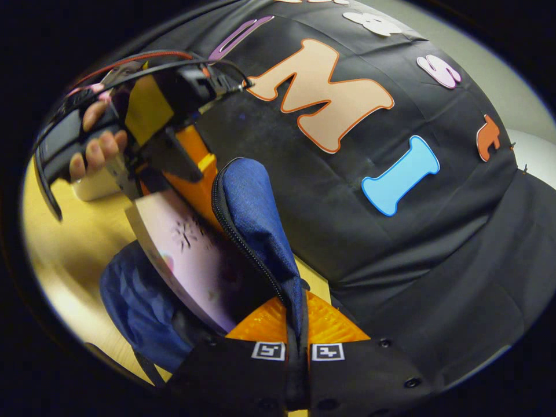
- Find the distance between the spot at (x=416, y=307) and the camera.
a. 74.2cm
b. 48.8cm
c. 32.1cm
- b
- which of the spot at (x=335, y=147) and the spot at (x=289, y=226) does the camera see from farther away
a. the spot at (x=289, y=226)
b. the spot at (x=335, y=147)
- a
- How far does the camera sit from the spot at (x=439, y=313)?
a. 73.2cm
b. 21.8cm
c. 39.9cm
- c
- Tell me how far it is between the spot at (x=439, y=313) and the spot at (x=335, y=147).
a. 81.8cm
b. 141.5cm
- a
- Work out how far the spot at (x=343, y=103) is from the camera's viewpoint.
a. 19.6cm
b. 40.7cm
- b
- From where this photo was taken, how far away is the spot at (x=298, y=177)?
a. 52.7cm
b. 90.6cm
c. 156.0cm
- a
